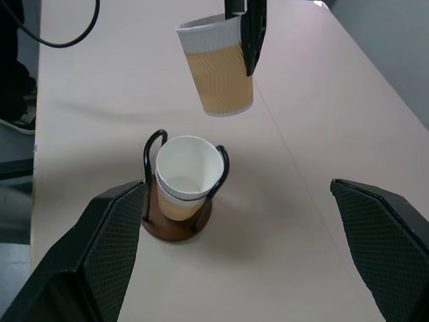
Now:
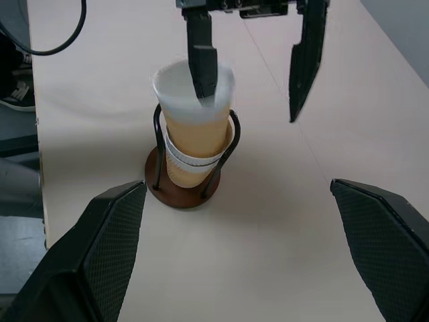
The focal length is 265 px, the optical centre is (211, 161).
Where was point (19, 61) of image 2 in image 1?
[30, 87]
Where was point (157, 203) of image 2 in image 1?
[148, 235]
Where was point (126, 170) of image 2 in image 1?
hidden
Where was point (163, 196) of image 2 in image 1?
[153, 228]
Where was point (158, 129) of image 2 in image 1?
[147, 163]
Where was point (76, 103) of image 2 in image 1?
[76, 132]
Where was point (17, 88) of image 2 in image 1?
[26, 112]
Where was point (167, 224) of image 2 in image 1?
[156, 257]
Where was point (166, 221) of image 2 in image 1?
[155, 254]
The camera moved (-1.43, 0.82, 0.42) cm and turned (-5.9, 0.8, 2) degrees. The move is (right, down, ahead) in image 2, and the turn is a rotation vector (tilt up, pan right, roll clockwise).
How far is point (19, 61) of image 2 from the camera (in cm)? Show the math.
Match in image 1: (30, 87)
Lens distortion: small
Corrected for the turn = (30, 87) rotated by (5.9, -0.8, -2) degrees = (15, 63)
Parallax in x = 15 - 19 = -4 px, too small to triangulate
Estimated depth ≈ 105.2 cm
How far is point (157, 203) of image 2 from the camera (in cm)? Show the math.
Match in image 1: (148, 235)
Lens distortion: small
Corrected for the turn = (148, 235) rotated by (5.9, -0.8, -2) degrees = (148, 209)
Parallax in x = 148 - 157 = -9 px, too small to triangulate
Estimated depth ≈ 34.2 cm
